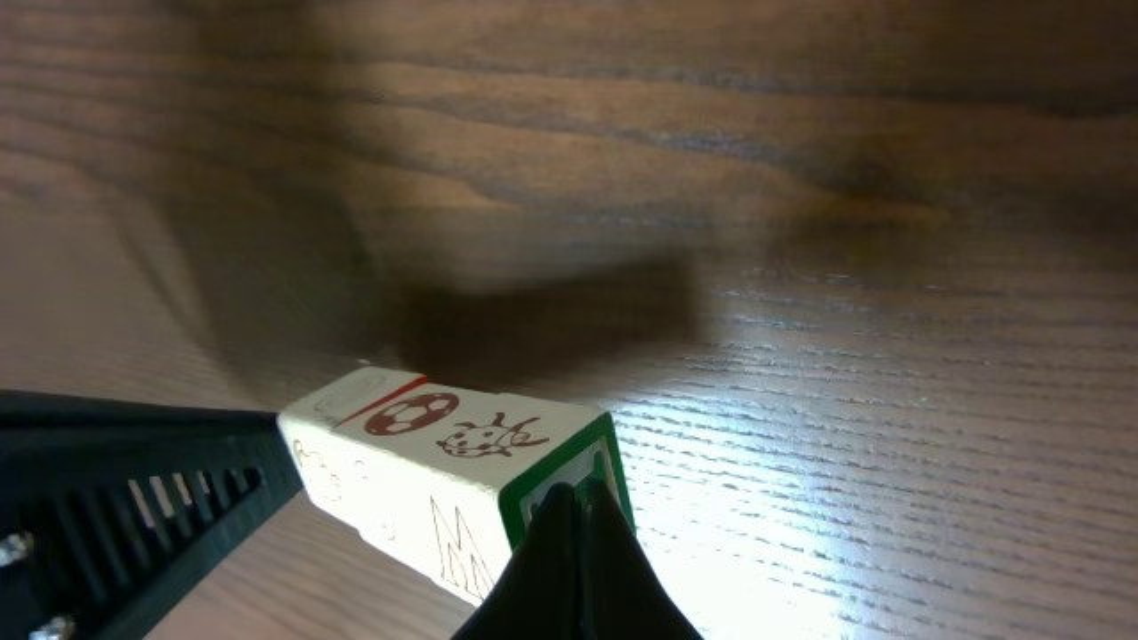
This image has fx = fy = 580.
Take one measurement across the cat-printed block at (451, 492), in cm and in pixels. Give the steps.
Real span ~ 3.9 cm
Opposite edges: (435, 580), (471, 391)
Apparent span = sqrt((471 - 435)**2 + (580 - 391)**2) = 192 px
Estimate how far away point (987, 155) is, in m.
0.11
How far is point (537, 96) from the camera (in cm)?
15.1
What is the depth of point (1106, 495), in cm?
11.5
